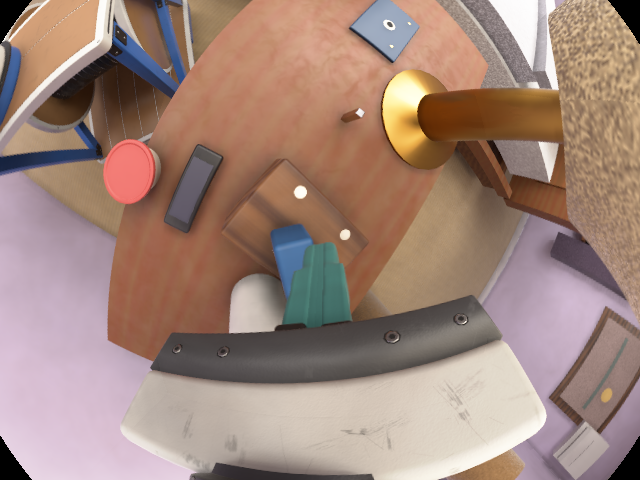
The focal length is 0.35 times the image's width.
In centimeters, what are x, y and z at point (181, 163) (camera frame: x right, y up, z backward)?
(-22.0, 12.2, -29.8)

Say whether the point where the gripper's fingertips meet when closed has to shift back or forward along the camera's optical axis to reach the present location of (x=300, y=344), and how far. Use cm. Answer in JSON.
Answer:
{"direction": "back", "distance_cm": 9.3}

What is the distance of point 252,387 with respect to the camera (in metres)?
0.047

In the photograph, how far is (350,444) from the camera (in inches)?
1.20

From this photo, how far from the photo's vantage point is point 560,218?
77.8 cm

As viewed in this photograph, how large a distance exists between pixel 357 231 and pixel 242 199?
0.175 meters

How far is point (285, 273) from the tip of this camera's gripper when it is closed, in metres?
0.109

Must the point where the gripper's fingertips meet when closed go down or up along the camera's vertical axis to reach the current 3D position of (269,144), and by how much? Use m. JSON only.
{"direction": "up", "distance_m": 0.163}

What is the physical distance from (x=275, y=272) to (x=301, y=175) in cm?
13.8

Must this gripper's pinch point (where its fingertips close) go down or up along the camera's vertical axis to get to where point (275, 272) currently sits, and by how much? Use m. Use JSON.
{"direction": "down", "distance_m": 0.035}

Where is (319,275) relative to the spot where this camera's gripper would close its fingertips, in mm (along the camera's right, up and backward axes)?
(-2, -7, 39)

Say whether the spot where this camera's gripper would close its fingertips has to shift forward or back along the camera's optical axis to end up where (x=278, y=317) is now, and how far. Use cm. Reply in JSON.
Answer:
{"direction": "forward", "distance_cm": 14.7}

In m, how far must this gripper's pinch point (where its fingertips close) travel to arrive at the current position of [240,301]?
0.238

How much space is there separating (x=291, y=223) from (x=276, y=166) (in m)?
0.077

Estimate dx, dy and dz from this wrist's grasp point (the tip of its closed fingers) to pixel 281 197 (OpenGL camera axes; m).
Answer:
(-0.050, 0.065, -0.127)

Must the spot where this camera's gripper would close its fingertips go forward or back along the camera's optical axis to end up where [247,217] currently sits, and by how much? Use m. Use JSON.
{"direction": "forward", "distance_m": 0.122}

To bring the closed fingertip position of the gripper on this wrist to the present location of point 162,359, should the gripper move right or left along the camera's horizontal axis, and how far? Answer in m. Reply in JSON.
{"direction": "left", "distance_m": 0.057}

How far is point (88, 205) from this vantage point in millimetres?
747

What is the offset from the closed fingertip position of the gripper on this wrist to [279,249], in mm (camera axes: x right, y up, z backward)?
(-45, 1, -85)

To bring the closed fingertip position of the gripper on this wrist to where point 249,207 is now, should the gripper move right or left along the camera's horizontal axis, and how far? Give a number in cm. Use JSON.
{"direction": "left", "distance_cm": 9.0}
